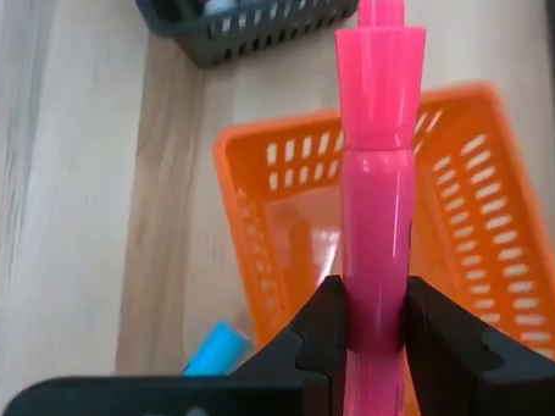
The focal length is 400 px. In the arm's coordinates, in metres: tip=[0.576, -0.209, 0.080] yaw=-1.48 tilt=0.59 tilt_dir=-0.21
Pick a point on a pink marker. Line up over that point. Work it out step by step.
Pink marker: at (378, 159)
Going straight down, the gripper lands at: (374, 288)
Error right in the picture ≈ -0.008 m
Error up in the picture ≈ 0.026 m
Picture right, in the arm's axes = (cos(yaw), sin(yaw)) = (cos(-1.48), sin(-1.48)) = (0.091, -0.996)
Picture up, in the arm's axes = (-sin(yaw), cos(yaw)) = (0.996, 0.091)
Move = error right × picture right + error up × picture up = -0.008 × (0.091, -0.996) + 0.026 × (0.996, 0.091) = (0.025, 0.010) m
New position = tip + move = (0.576, -0.209) + (0.025, 0.010) = (0.601, -0.199) m
Distance to move = √(0.025² + 0.010²) = 0.027 m
Lined up to begin with (within 0.02 m)? 0.027 ≥ 0.02, so no
